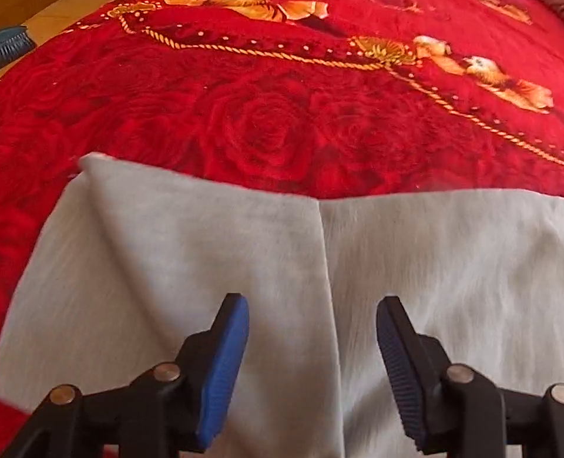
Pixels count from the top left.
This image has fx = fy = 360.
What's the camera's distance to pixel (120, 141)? about 204 mm
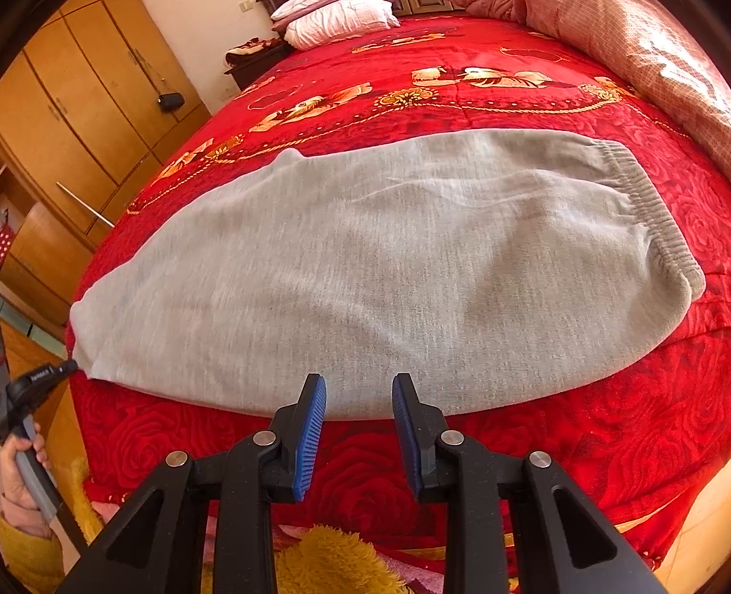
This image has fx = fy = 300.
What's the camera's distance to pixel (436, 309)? about 138 mm
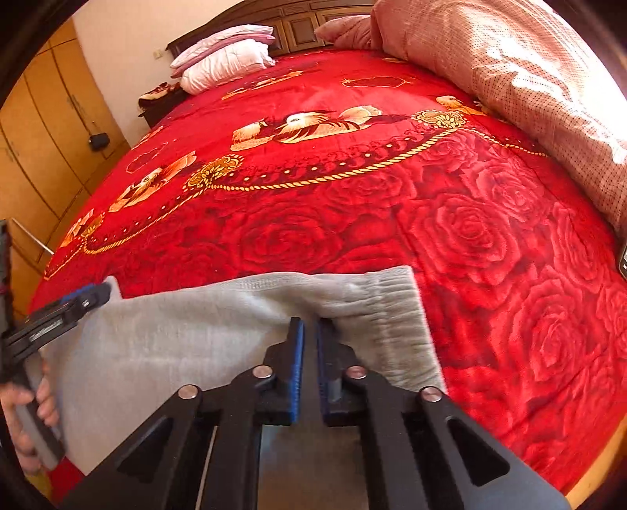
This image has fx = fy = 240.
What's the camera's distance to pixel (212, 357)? about 109 mm
